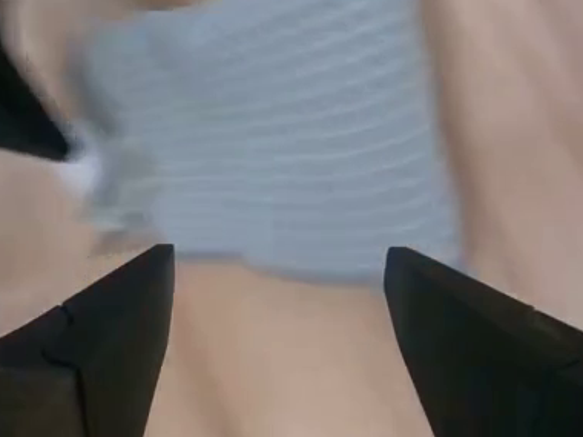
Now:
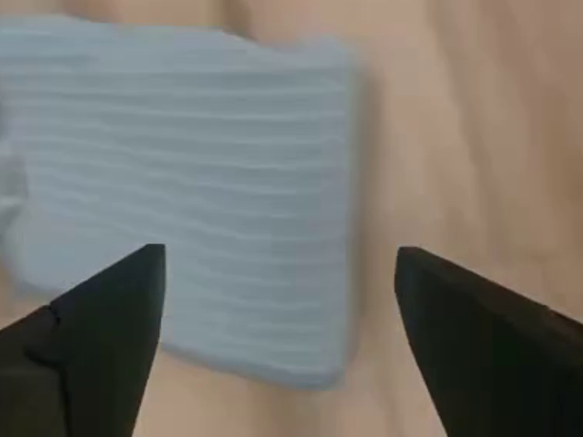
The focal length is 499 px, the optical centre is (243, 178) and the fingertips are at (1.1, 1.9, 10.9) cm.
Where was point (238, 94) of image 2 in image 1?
[301, 30]
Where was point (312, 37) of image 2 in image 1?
out of view
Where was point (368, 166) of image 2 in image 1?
[438, 55]
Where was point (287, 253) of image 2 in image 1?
[380, 160]
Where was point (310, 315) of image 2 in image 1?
[417, 211]
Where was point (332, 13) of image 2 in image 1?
out of view
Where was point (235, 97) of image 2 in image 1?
[299, 33]
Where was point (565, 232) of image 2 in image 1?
out of view
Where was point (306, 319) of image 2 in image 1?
[414, 216]
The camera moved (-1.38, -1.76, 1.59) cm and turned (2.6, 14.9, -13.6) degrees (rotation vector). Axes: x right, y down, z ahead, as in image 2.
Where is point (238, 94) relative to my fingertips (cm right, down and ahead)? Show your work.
In image 1: (301, 30)
Lens distortion: small
Corrected for the turn = (301, 30) rotated by (-2.6, -14.9, 13.6) degrees = (202, 57)
Parallax in y = 57 - 94 = -37 px
Pixels from centre = 57 - 178 = -121 px
Depth = (focal length × move down - pixels from centre × move ahead) / parallax = (499 × (-1.76) - (-121) × 1.59) / (-37) = (-878.24 - (-192.39)) / (-37) = -685.85 / (-37) = 18.5 cm
Right of the camera = (x - centre x) × depth / focal length = (238 - 243) × 18.5 / 499 = -0.2 cm
Down from the camera = (y - centre y) × depth / focal length = (94 - 178) × 18.5 / 499 = -3.1 cm
From the fingertips = (right, down, depth) - fingertips = (-0.2, -3.1, 18.5) - (1.1, 1.9, 10.9) = (-1.3, -5.0, 7.6) cm
Would closing now pinch that exact spot? no
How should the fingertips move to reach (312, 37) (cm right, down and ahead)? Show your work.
In image 1: out of view, so can't triangulate
Depth ≈ 17.2 cm
Right of the camera = (x - centre x) × depth / focal length = (312 - 243) × 17.2 / 499 = 2.4 cm
Down from the camera = (y - centre y) × depth / focal length = (37 - 178) × 17.2 / 499 = -4.9 cm
From the fingertips = (right, down, depth) - fingertips = (2.4, -4.9, 17.2) - (1.1, 1.9, 10.9) = (1.3, -6.8, 6.3) cm
Would closing now pinch that exact spot? no
